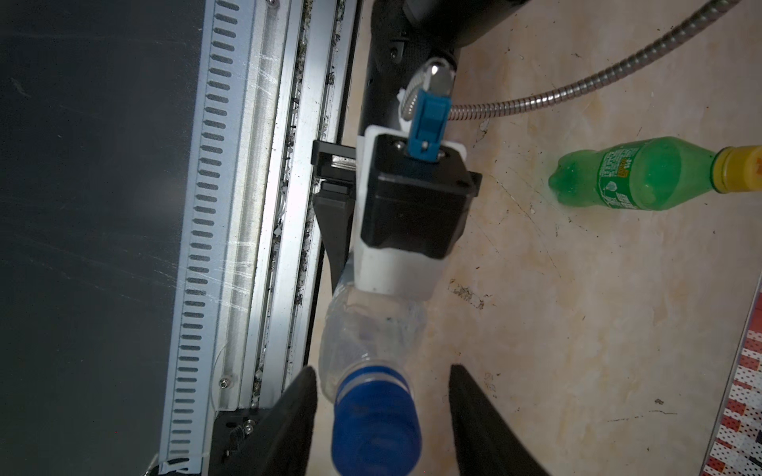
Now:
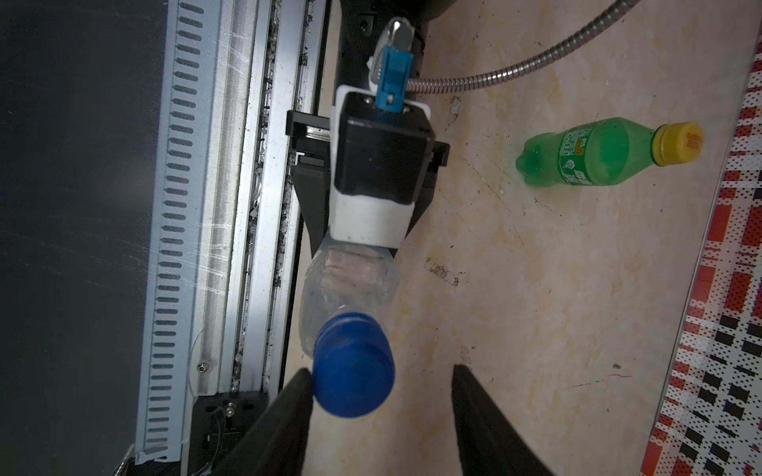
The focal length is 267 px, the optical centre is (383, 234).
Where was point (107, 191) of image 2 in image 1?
[141, 209]
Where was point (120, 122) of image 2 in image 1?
[155, 144]
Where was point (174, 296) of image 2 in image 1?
[200, 311]
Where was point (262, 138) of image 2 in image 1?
[288, 157]
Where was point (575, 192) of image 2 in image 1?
[614, 212]
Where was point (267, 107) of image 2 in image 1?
[293, 127]
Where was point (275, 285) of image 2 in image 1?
[296, 302]
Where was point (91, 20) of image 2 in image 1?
[133, 48]
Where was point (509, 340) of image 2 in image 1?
[538, 368]
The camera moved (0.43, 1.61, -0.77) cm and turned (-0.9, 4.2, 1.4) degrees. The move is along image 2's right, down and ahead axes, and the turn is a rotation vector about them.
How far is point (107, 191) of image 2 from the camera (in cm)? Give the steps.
Same point in image 1: (141, 209)
Lens distortion: small
With the camera's turn undone = (141, 209) rotated by (0.9, -4.2, -1.4) degrees = (102, 209)
Shift in y = 209 − 191 = 18 px
Pixels from centre = 209 − 234 = -25 px
Depth = (focal length × move down − pixels from centre × move ahead) ÷ shift = (267 × 1.61 − (-25) × (-0.77)) ÷ 18 = (429.87 − 19.25) ÷ 18 = 410.62 ÷ 18 = 22.8 cm
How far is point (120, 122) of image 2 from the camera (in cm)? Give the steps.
Same point in image 1: (155, 144)
Lens distortion: small, but non-square pixels can throw off triangulation
Depth by eye ≈ 23.4 cm
